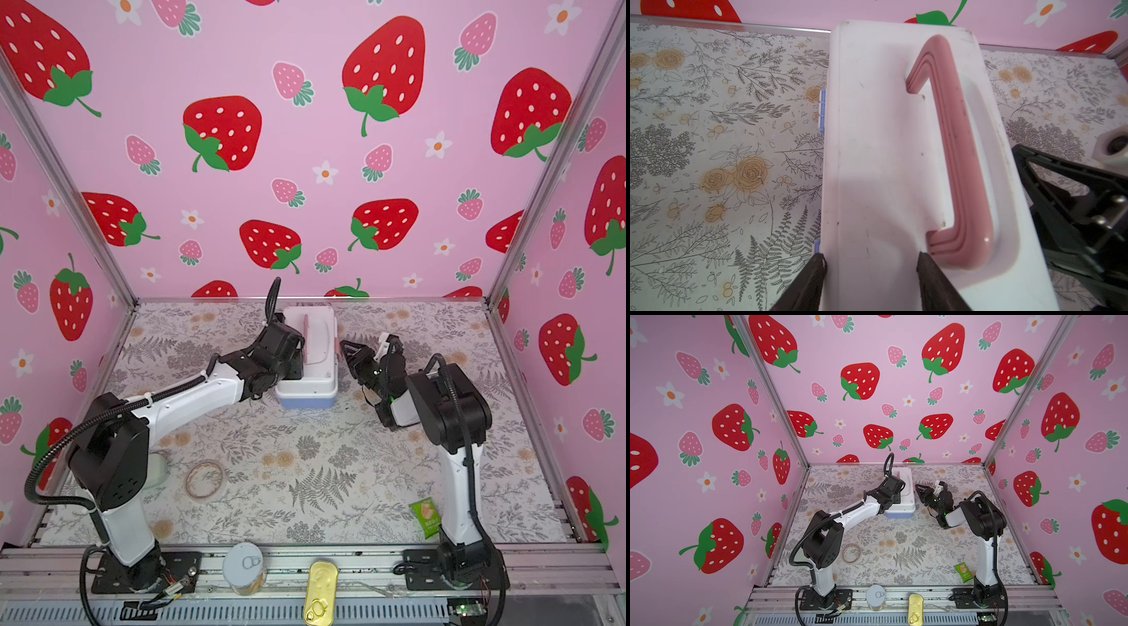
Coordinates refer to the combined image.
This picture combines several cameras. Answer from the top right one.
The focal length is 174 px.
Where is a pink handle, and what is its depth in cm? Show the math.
Pixel: (953, 150)
Endpoints: (933, 36), (964, 268)
Apparent size = √((964 - 933)² + (268 - 36)²) = 234 px
Physical size ≈ 10.9 cm
Distance from the camera = focal length × physical size / apparent size = 174 × 10.9 / 234 = 8.1 cm
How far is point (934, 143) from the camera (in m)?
0.116
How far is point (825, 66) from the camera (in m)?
0.294
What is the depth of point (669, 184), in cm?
21.4
